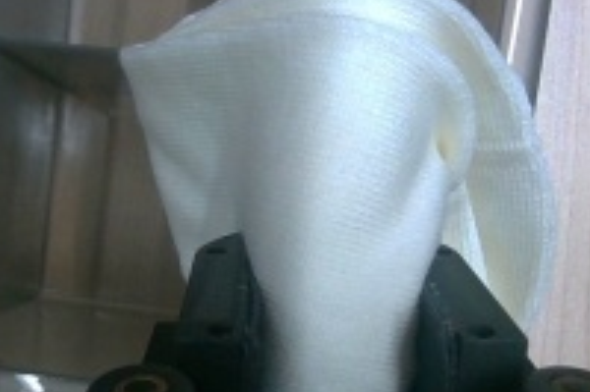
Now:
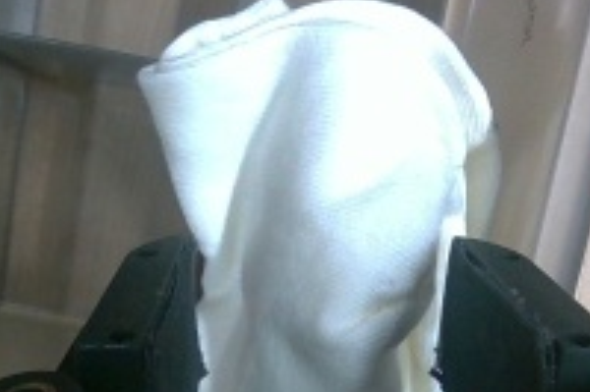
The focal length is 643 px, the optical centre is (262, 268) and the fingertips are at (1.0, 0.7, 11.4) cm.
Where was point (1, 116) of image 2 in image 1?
[39, 125]
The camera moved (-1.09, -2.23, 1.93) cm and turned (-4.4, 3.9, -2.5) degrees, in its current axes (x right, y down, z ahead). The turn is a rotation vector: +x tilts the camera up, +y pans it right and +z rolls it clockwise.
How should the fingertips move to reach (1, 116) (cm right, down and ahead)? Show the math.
Match in image 1: (39, 125)
Lens distortion: small
Without the rotation = (39, 125) rotated by (4.4, -3.9, 2.5) degrees = (-9, 56)
Parallax in y = 56 - 116 = -60 px
Pixels from centre = 56 - 268 = -212 px
Depth = (focal length × move down - pixels from centre × move ahead) / parallax = (643 × (-2.23) - (-212) × 1.93) / (-60) = (-1433.89 - (-409.16)) / (-60) = -1024.73 / (-60) = 17.1 cm
Right of the camera = (x - centre x) × depth / focal length = (1 - 262) × 17.1 / 643 = -6.9 cm
Down from the camera = (y - centre y) × depth / focal length = (116 - 268) × 17.1 / 643 = -4.0 cm
From the fingertips = (right, down, depth) - fingertips = (-6.9, -4.0, 17.1) - (1.0, 0.7, 11.4) = (-7.9, -4.7, 5.7) cm
Between the fingers? no
